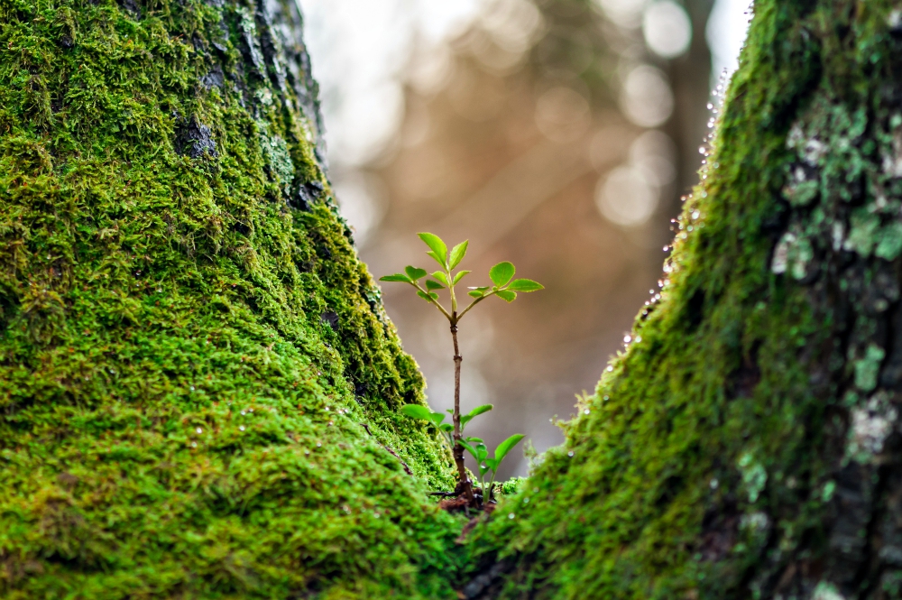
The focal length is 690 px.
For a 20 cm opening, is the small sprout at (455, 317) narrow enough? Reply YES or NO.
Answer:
YES
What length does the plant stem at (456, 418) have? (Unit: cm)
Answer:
Approximately 8.2 cm
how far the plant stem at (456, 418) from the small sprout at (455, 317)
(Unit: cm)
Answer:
Approximately 4.8 cm
